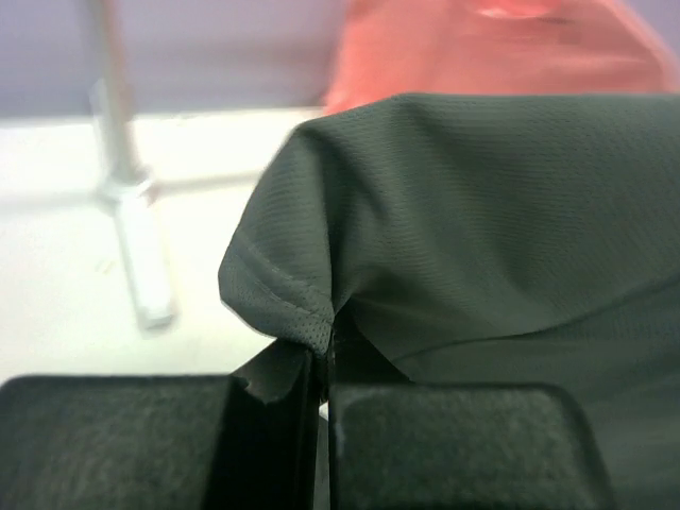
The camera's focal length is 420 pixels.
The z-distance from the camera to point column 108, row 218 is 18.8 inches.
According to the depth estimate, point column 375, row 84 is 23.5 inches from the camera.
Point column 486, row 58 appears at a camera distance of 18.1 inches.
